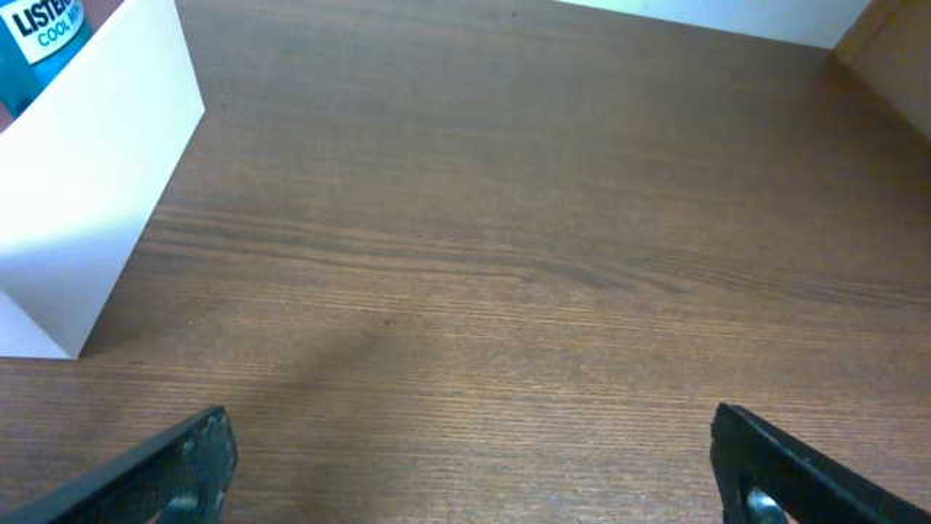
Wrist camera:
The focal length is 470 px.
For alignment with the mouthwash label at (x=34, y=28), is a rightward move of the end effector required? no
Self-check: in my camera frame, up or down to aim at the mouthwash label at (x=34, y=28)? up
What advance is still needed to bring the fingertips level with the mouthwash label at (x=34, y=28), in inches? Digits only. 6.2
